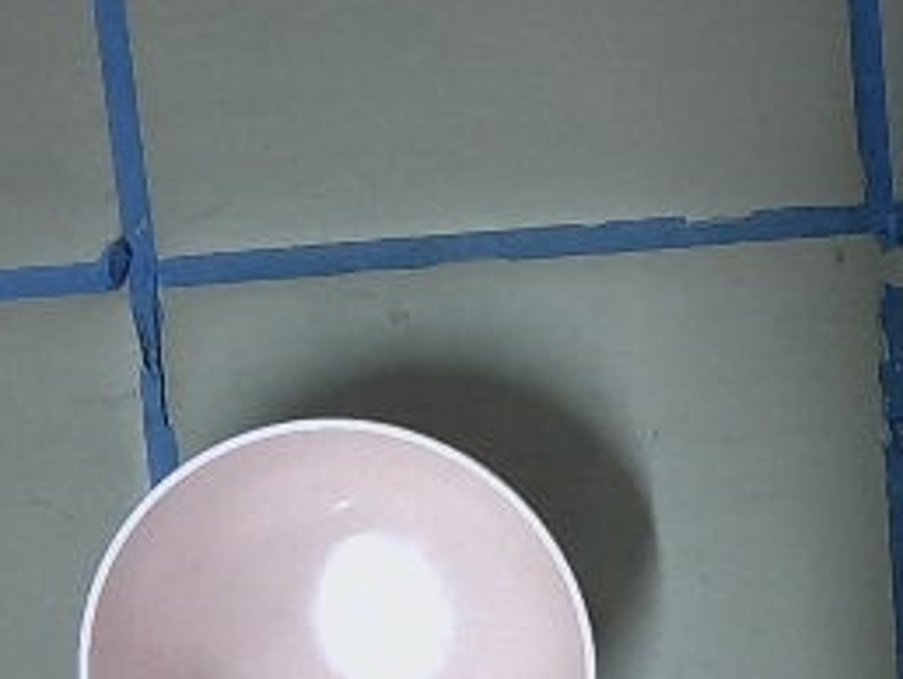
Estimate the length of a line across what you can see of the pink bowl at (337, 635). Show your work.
Real size ≈ 14.7 cm
Opposite edges: (82, 673), (593, 673)
Apparent size = 593 - 82 = 511 px
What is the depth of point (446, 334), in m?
0.525
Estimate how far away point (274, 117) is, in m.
0.518
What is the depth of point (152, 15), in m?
0.516
